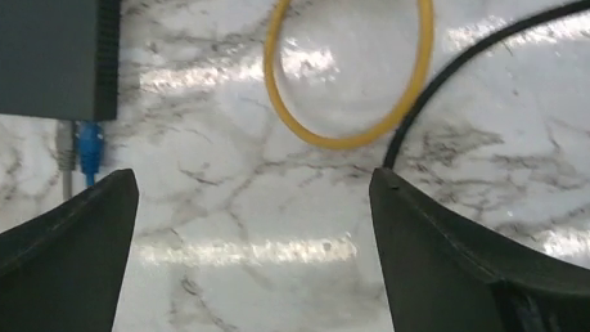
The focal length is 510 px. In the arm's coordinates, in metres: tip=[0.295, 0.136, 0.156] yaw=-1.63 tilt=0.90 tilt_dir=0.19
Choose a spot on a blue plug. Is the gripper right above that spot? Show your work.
Blue plug: at (90, 133)
Spot straight below the gripper: (336, 149)
Error right in the image ≈ -0.153 m
Error up in the image ≈ 0.010 m
Image right, in the arm's axes = (cos(yaw), sin(yaw)) = (cos(-1.63), sin(-1.63)) = (-0.059, -0.998)
Image up, in the arm's axes = (-sin(yaw), cos(yaw)) = (0.998, -0.059)
Move = error right * image right + error up * image up = -0.153 * (-0.059, -0.998) + 0.010 * (0.998, -0.059) = (0.019, 0.152) m
New position = tip + move = (0.295, 0.136) + (0.019, 0.152) = (0.314, 0.288) m
Distance to move = sqrt(0.019^2 + 0.152^2) = 0.153 m
Lined up (within 0.02 m)? 0.153 >= 0.02, so no
